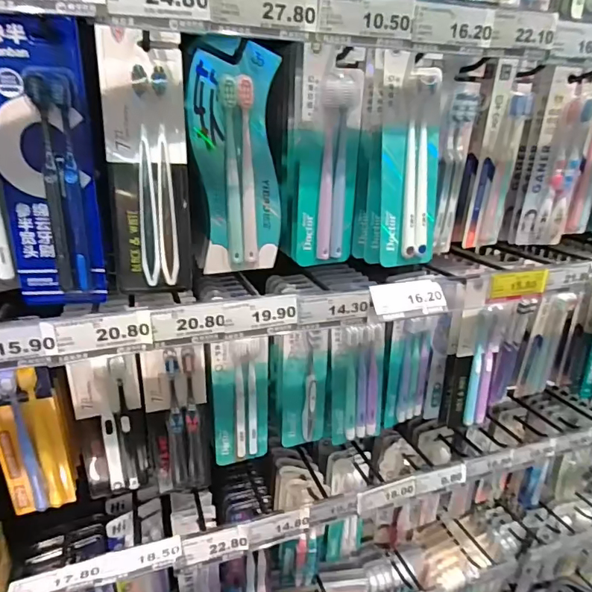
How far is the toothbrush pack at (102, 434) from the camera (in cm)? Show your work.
Edges: (98, 356), (123, 492)
True span ≈ 15.7 cm
Apparent span = √((123 − 98)² + (492 − 356)²) = 138 px
Focal length ≈ 470 px
Depth = focal length × true span ÷ apparent span = 470 × 15.7 ÷ 138 = 53.5 cm
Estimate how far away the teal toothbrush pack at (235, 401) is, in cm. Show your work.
Edges: (239, 339), (238, 462)
True span ≈ 15.3 cm
Apparent span = √((239 − 238)² + (462 − 339)²) = 123 px
Depth = focal length × true span ÷ apparent span = 470 × 15.3 ÷ 123 = 58.5 cm
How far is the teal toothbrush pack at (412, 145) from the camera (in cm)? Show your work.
Edges: (410, 52), (406, 265)
True span ≈ 23.0 cm
Apparent span = √((410 − 406)² + (265 − 52)²) = 213 px
Depth = focal length × true span ÷ apparent span = 470 × 23.0 ÷ 213 = 50.8 cm
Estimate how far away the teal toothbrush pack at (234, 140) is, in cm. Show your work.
Edges: (232, 37), (231, 272)
True span ≈ 24.0 cm
Apparent span = √((232 − 231)² + (272 − 37)²) = 235 px
Depth = focal length × true span ÷ apparent span = 470 × 24.0 ÷ 235 = 48.0 cm
